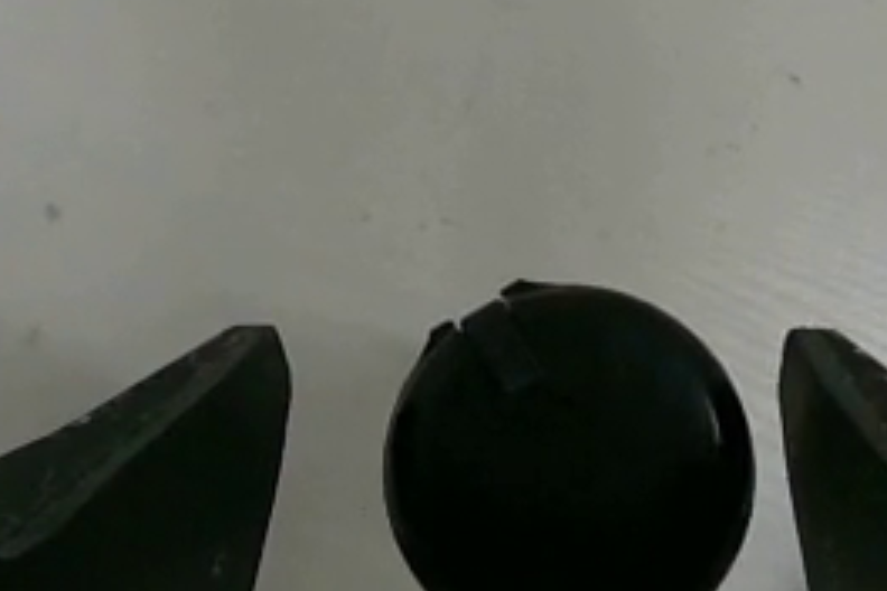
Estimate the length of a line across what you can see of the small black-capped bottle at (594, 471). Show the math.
Actual span: about 4.1 cm
Edge pixels: (384, 471), (754, 471)
Span in the image = 754 - 384 = 370 px
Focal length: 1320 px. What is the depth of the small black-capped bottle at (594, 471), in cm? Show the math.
Distance from the camera = focal length * actual span / span in the image = 1320 * 4.1 / 370 = 14.6 cm
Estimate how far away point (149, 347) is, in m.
0.247
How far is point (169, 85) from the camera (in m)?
0.256
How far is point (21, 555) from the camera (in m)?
0.083
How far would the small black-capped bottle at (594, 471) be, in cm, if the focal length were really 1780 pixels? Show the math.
Distance from the camera = focal length * actual span / span in the image = 1780 * 4.1 / 370 = 19.7 cm
